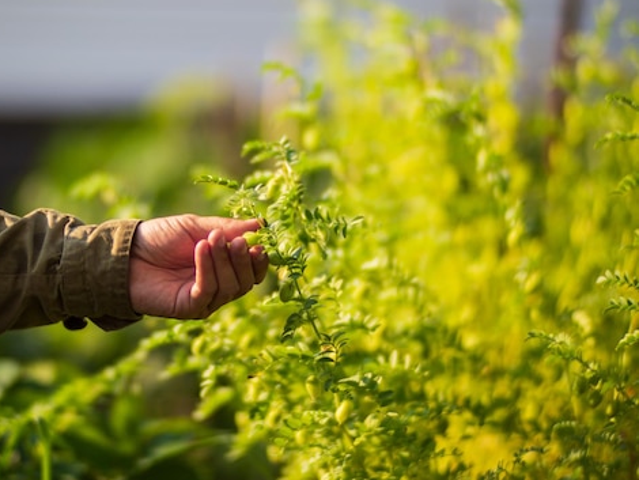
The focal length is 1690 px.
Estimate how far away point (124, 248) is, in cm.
158.7
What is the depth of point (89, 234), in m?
1.601
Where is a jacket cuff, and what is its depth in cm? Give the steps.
Pixel: (98, 275)
Edge pixels: (95, 322), (101, 223)
Apparent size = √((101 − 95)² + (322 − 223)²) = 99 px
Actual size ≈ 9.3 cm
Distance from the camera = focal length × actual size / apparent size = 1690 × 9.3 / 99 = 158.8 cm
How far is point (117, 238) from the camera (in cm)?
159.3
